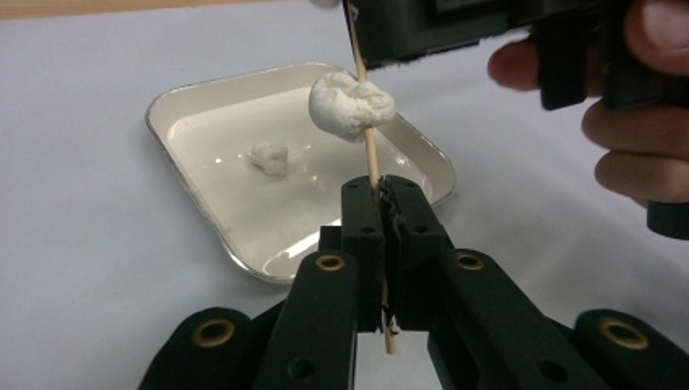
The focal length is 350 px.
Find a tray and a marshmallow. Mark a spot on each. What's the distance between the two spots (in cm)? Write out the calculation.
Tray: at (267, 212), depth ~ 19.6 cm
Marshmallow: at (268, 153), depth ~ 22.4 cm
Offset in the image plane ~ 3.6 cm
Depth offset = 22.4 - 19.6 = 2.8 cm
Total distance = sqrt(offset in the image plane**2 + depth offset**2) = sqrt(3.6**2 + 2.8**2) = 4.6 cm
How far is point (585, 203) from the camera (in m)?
0.27
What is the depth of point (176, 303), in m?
0.16
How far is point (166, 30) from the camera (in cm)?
29.4
